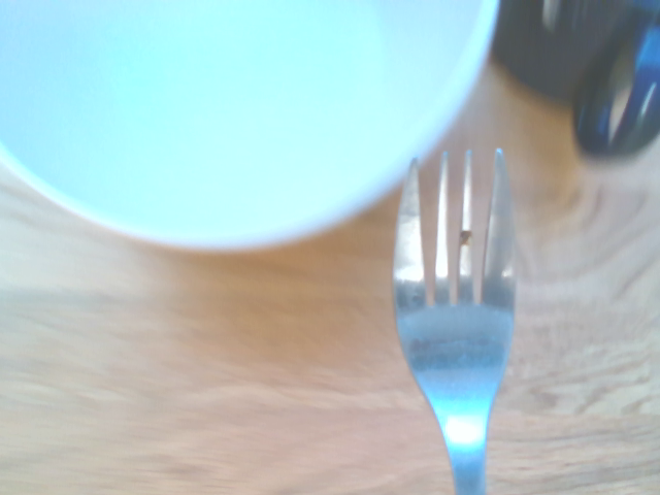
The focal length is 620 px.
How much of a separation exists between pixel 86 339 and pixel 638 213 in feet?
0.898

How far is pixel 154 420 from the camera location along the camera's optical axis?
298 mm

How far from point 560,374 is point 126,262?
0.704 ft

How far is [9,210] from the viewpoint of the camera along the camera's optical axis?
308 millimetres

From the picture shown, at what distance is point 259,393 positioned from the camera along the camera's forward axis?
0.983ft

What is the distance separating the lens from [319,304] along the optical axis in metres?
0.303

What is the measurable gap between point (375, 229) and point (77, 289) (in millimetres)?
147

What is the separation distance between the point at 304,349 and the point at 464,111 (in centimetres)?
14.2

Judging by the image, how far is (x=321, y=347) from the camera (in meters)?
0.301

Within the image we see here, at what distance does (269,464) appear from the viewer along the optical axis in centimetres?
29.7

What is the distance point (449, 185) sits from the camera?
309 millimetres

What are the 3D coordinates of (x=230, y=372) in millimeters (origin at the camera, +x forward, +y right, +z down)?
(300, -48, 63)

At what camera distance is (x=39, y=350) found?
11.84 inches

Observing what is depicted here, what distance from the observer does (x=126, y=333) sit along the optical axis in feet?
0.990

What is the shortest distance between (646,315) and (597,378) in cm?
3.9

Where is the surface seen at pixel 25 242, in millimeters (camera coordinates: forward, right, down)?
(306, -148, 1)

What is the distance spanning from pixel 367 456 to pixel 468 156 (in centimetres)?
15.3

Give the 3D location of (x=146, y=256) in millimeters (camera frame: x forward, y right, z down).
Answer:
(305, -89, 7)
